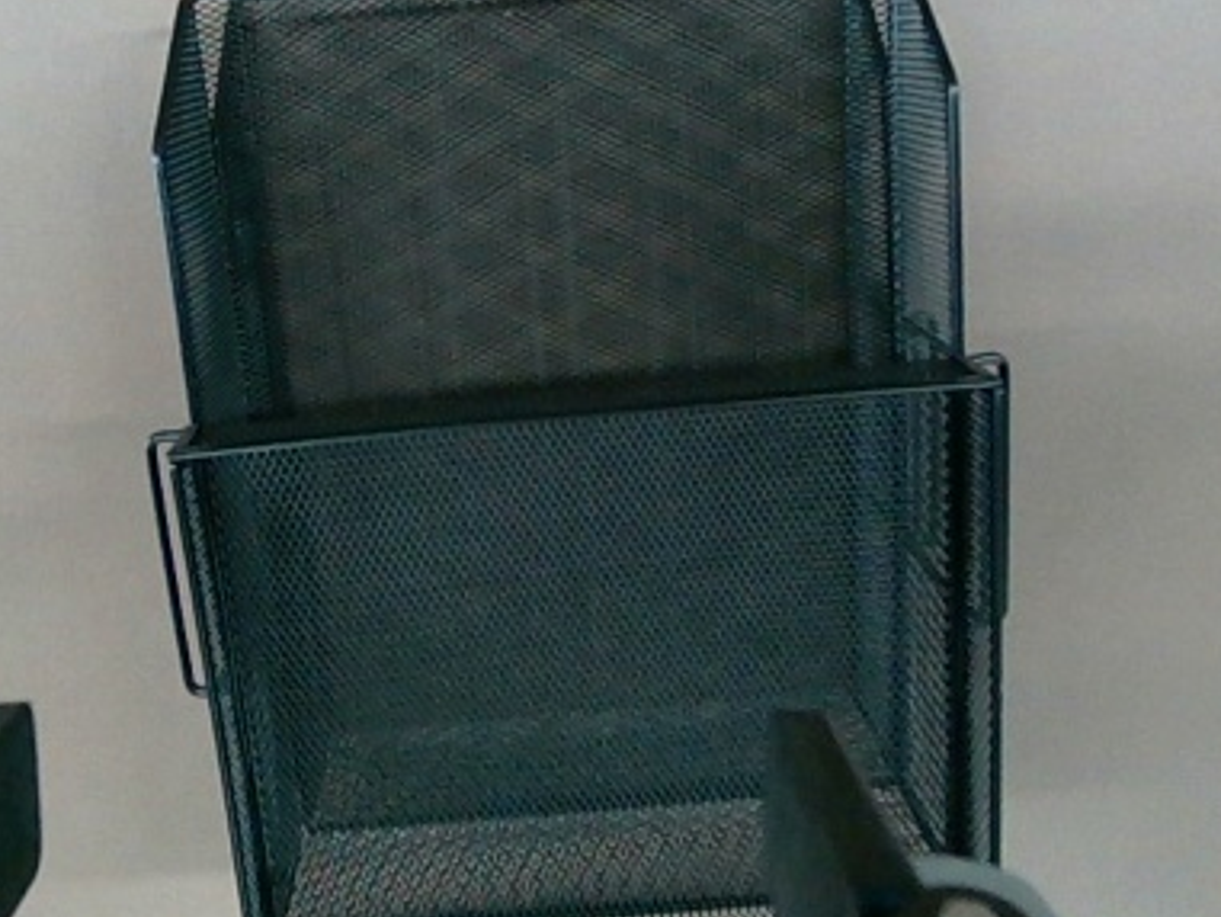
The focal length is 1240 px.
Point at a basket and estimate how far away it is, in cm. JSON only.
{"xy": [591, 460], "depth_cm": 51.6}
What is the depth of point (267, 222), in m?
0.501
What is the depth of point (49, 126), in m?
0.494
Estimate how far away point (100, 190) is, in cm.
50.0
